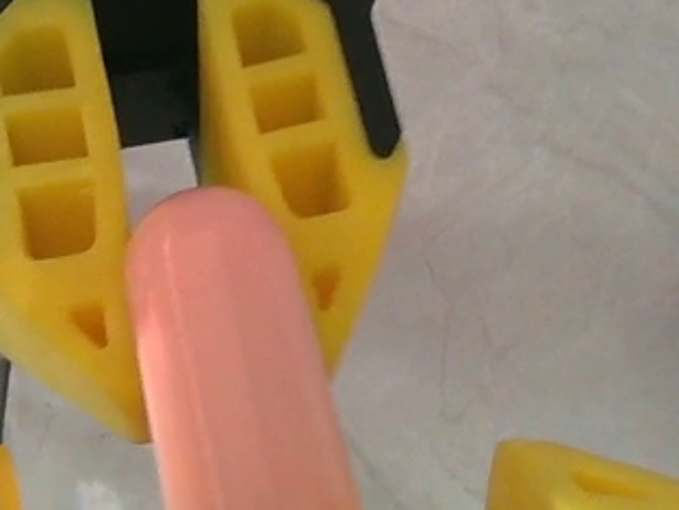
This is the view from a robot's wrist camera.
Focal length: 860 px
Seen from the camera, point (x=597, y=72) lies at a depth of 20.2in.
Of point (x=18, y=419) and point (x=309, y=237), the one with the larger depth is point (x=18, y=419).
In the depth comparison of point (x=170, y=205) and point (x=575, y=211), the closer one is point (x=170, y=205).
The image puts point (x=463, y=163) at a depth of 19.2in.
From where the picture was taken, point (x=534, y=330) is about 16.7in away.
